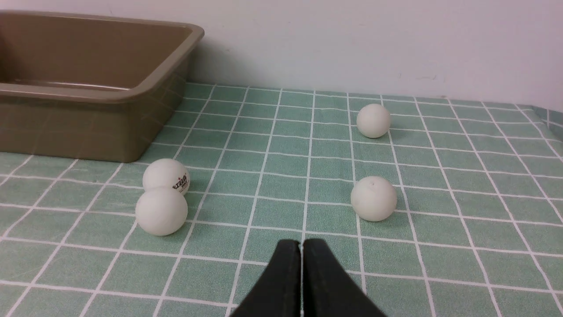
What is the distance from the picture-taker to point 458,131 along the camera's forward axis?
504 mm

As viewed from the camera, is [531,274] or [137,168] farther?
[137,168]

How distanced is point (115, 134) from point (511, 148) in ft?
1.446

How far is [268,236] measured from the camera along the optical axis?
1.117ft

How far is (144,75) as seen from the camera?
0.541m

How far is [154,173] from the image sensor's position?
34.8cm

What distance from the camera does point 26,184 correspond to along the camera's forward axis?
1.245 ft

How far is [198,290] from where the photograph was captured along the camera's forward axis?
293mm

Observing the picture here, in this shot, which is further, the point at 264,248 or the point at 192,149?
the point at 192,149

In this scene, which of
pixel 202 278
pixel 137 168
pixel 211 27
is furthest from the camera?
pixel 211 27

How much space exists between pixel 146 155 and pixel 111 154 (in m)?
0.036

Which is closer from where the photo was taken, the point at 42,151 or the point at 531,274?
the point at 531,274

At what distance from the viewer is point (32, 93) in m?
0.343

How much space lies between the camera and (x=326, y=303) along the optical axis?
0.264 feet

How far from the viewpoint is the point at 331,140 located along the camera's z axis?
18.65 inches

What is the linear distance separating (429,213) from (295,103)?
250 mm

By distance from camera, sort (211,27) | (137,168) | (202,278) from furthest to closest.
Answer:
(211,27) > (137,168) > (202,278)

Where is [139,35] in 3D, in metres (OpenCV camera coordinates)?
(-0.193, -0.167, 0.514)

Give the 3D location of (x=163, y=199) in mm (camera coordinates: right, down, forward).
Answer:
(-100, 27, 317)

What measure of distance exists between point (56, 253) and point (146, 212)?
78 millimetres

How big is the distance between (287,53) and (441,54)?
0.692 feet

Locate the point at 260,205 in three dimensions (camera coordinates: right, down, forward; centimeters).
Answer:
(-2.8, 3.7, 37.2)

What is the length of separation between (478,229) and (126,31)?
0.468 meters
